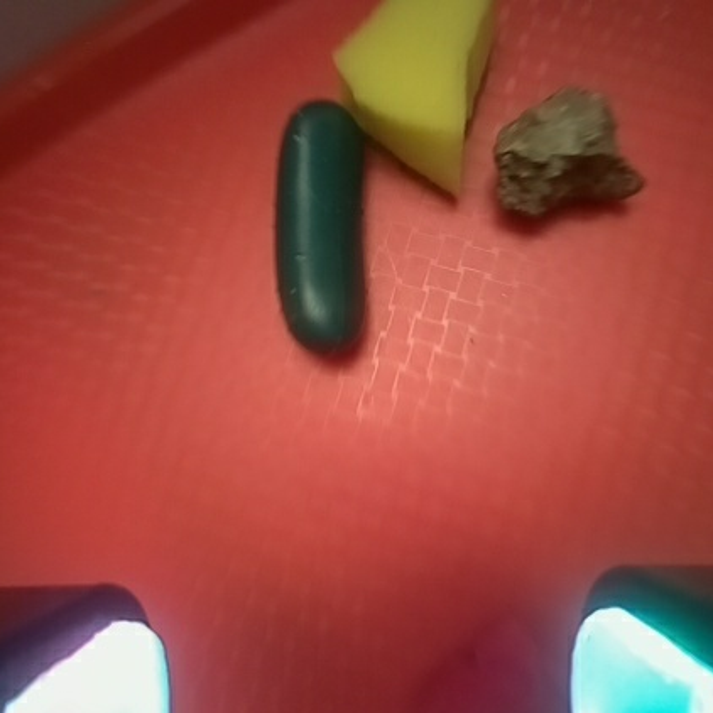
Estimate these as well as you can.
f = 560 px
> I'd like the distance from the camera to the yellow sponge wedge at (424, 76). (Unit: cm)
Approximately 14.4 cm.
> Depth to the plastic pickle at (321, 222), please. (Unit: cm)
Approximately 15.4 cm.
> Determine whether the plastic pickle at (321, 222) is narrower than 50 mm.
Yes.
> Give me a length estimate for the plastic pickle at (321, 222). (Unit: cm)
Approximately 7.4 cm.
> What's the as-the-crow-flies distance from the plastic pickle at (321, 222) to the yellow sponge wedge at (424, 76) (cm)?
Approximately 4.7 cm.
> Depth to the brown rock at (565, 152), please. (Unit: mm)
Approximately 137 mm.
